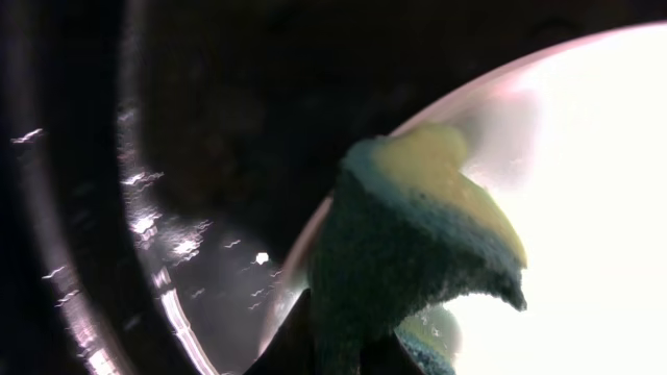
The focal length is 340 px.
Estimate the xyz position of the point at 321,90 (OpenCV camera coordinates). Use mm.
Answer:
(-4, -27, 95)

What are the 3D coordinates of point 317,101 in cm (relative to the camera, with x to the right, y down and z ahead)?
(-0.5, -2.4, 9.5)

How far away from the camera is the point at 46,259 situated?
10.3cm

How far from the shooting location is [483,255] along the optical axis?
0.10 meters

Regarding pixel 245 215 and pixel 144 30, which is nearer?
pixel 144 30

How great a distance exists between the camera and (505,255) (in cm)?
10.3

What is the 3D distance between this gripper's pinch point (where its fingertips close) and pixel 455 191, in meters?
0.05

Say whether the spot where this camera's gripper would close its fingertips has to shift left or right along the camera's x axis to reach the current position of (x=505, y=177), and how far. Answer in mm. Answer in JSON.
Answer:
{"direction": "right", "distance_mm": 52}

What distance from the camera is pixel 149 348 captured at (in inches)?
4.54

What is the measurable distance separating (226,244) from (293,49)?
0.206ft

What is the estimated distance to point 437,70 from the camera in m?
0.10

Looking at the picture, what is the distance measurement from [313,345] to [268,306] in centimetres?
4.8

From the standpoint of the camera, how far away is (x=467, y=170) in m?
0.10

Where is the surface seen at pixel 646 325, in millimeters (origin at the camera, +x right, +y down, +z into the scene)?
(113, 50, 121)

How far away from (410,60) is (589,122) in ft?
0.18

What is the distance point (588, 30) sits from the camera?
0.09 metres

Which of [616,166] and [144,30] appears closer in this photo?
[144,30]

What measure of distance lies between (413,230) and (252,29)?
0.07m

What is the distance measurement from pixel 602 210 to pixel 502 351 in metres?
0.06

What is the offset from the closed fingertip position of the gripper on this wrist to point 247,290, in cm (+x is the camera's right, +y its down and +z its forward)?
(-2.8, 0.0, 1.8)

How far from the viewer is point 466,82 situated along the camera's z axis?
96 mm

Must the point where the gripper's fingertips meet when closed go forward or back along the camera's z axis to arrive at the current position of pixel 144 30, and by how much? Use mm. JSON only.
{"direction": "back", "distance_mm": 20}

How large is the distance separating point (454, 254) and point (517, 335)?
2.38 inches

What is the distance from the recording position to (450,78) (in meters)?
0.10
